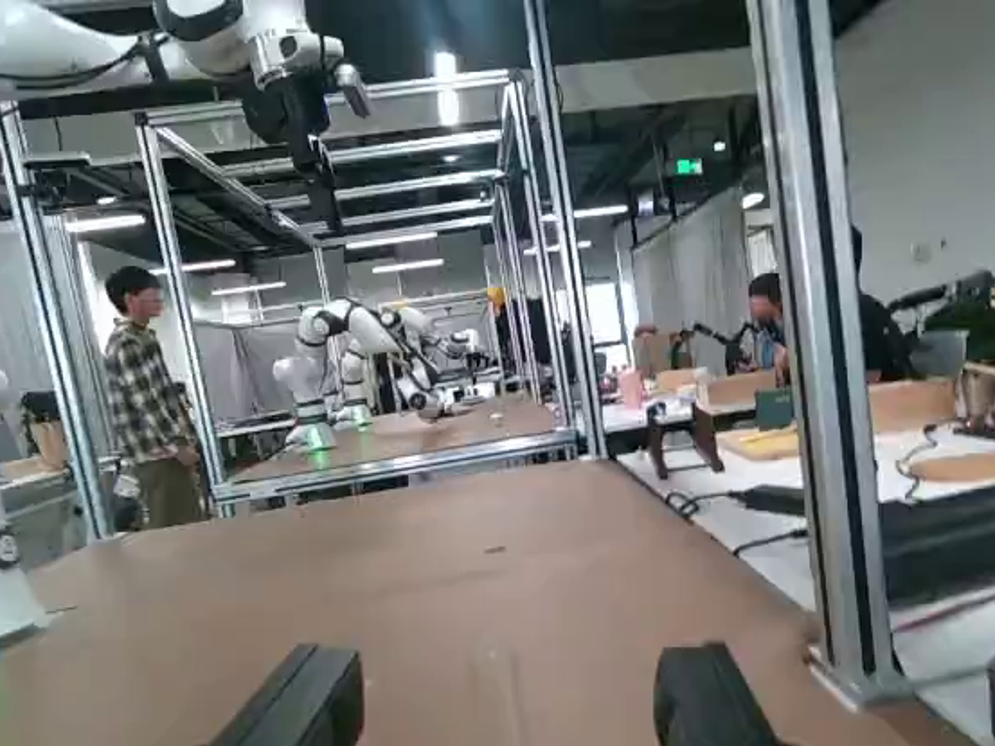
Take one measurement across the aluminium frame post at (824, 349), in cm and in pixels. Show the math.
True span: about 4.8 cm
Edge pixels: (790, 353), (860, 345)
Span in pixels = sqrt((860 - 790)^2 + (353 - 345)^2) = 70 px
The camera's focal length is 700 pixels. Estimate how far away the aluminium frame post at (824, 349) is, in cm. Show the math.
Distance = focal length * true span / span in pixels = 700 * 4.8 / 70 = 48.0 cm
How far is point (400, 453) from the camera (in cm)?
238.5
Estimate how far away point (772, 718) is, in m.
0.491
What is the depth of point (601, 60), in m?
5.005
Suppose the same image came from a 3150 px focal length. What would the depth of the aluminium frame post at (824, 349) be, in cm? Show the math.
Distance = focal length * true span / span in pixels = 3150 * 4.8 / 70 = 216.0 cm
